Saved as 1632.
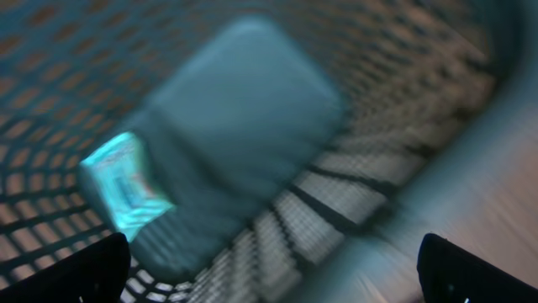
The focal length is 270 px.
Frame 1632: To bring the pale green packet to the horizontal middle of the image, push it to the right.
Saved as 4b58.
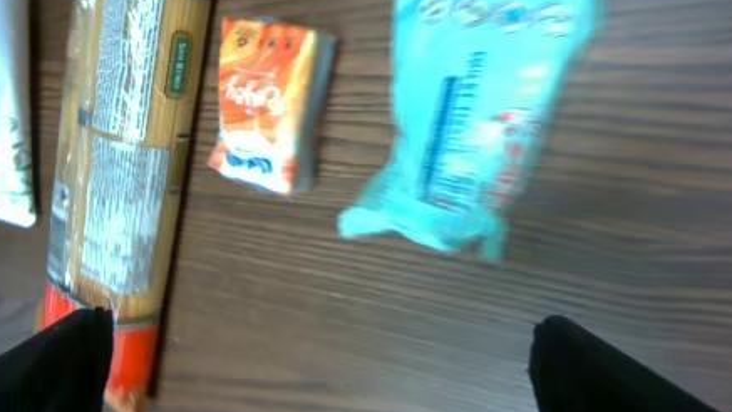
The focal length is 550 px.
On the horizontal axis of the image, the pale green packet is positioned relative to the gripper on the right.
